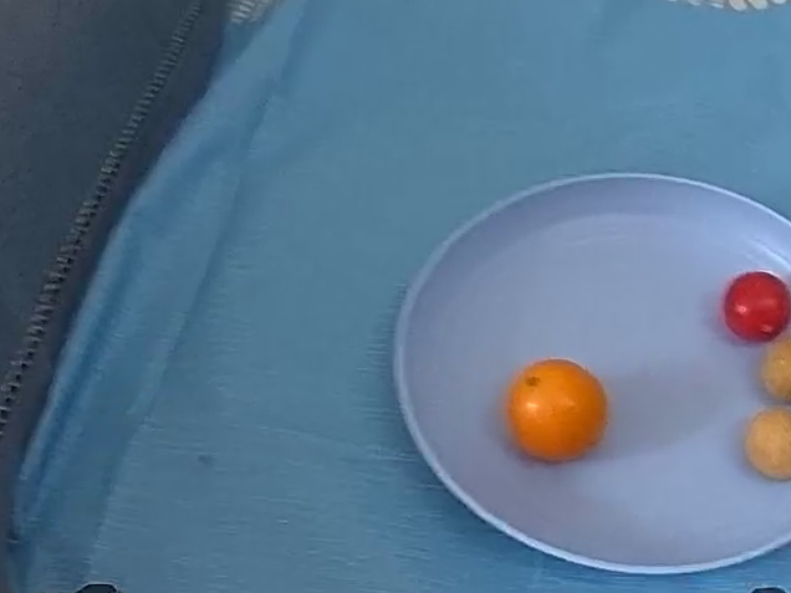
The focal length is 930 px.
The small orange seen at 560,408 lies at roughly 32.5 centimeters from the camera.
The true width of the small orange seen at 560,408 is 3.6 centimeters.
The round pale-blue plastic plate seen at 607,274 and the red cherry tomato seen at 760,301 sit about 6.8 centimeters from each other.
